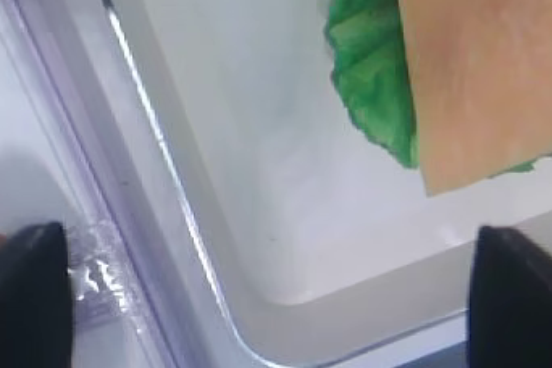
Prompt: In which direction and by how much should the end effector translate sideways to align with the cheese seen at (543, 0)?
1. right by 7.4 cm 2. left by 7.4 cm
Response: 1. right by 7.4 cm

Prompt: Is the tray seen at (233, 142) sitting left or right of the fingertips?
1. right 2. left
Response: 2. left

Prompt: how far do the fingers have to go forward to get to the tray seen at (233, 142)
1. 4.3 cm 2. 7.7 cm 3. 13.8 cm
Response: 3. 13.8 cm

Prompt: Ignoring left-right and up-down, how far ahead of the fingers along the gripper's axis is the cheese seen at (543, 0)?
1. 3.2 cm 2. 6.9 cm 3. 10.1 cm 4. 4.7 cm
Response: 3. 10.1 cm

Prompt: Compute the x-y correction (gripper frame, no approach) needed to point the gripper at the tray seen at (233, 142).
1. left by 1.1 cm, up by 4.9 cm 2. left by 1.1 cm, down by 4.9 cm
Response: 2. left by 1.1 cm, down by 4.9 cm

